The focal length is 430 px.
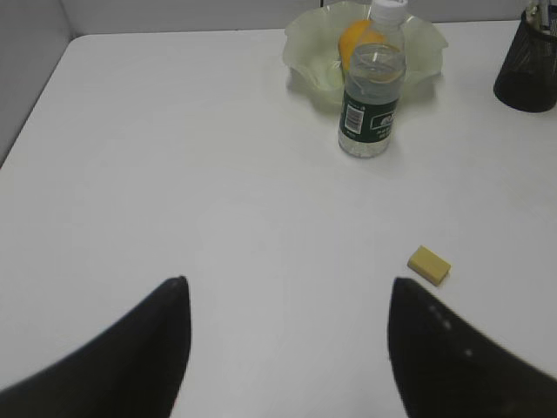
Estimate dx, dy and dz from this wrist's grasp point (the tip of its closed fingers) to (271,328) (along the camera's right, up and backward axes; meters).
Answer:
(-0.009, -0.076, -0.234)

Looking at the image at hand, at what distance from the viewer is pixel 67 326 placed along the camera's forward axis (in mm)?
359

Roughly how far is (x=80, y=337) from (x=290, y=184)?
0.796 feet

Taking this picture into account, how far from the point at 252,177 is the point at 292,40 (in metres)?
0.212

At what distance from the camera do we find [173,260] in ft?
1.311

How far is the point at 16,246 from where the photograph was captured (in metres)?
0.413

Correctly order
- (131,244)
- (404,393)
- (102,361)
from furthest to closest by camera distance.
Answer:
(131,244) > (404,393) > (102,361)

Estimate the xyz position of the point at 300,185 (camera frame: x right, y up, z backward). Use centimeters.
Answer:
(2.4, 0.9, -46.1)

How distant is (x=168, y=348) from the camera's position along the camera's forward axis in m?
0.100

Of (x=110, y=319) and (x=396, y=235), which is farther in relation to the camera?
(x=396, y=235)

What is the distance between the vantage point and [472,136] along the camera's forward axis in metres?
0.511

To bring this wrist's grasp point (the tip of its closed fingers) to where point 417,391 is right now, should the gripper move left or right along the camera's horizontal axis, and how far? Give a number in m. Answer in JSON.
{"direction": "right", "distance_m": 0.029}

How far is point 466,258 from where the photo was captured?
39.7 cm

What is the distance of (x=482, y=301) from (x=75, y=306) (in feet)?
1.143

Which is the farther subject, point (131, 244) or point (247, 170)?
point (247, 170)

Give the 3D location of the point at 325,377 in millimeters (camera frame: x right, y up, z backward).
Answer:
(36, -139, -328)

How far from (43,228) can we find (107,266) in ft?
0.286

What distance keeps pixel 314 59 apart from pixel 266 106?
11.0 cm

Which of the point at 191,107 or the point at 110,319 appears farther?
the point at 191,107

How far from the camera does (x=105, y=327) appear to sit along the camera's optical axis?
35.7 cm

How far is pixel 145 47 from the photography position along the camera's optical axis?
2.155 feet

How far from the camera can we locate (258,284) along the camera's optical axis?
0.382 m

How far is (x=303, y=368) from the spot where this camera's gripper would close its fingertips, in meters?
0.235

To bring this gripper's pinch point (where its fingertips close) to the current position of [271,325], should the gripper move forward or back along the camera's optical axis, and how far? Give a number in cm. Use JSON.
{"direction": "forward", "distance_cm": 23.7}

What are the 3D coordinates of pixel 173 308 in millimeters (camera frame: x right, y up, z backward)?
(-25, -27, -103)

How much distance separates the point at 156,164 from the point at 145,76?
0.603ft

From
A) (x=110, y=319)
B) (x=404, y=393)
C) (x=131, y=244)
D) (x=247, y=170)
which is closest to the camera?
(x=404, y=393)
